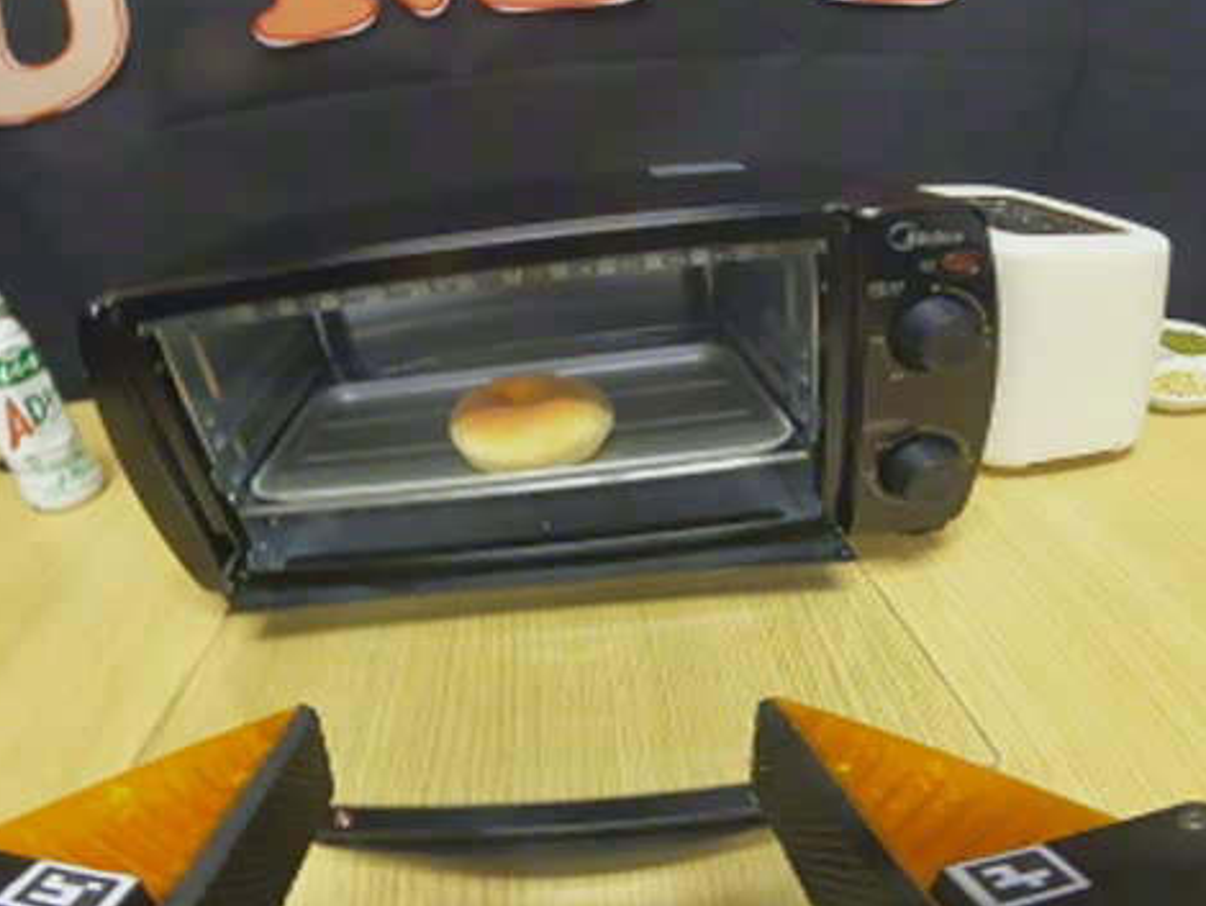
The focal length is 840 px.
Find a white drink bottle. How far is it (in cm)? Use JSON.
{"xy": [29, 401], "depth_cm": 49.1}
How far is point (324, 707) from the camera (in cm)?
32.6
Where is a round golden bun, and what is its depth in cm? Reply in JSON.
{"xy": [532, 422], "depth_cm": 36.8}
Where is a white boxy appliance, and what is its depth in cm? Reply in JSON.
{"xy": [1071, 322], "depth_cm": 35.8}
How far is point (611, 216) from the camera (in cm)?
28.9
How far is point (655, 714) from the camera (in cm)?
29.6
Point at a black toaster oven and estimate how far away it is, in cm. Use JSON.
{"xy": [896, 376], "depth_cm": 30.6}
